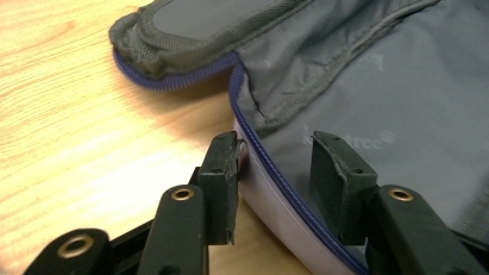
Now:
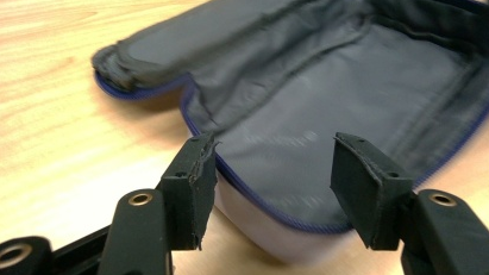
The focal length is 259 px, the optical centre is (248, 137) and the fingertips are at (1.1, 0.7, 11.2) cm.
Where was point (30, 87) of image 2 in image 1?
[26, 60]
